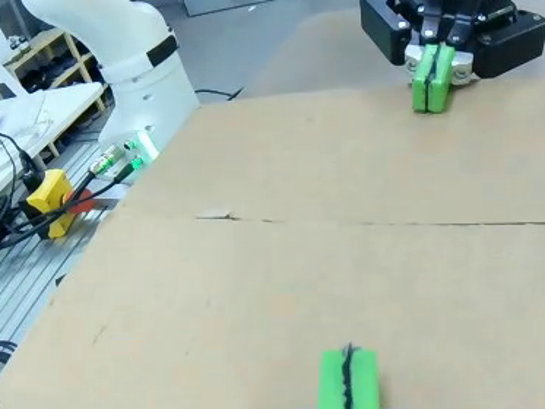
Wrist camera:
depth of the spot at 520,136
Answer: about 24.1 centimeters
How far is the spot at 113,297 to the spot at 281,195?
Answer: about 8.7 centimeters
the camera and the spot at 171,398 more than 40 centimeters apart?
Answer: no
What is the distance between the camera and the spot at 409,56?
Answer: about 29.3 centimeters
Can you tell how far the spot at 281,195 is from the camera?
Answer: about 23.7 centimeters
Depth to the spot at 113,297, please.
Answer: about 21.5 centimeters
If I'm looking through this camera, how far away is the spot at 111,142?
Answer: about 77.7 centimeters
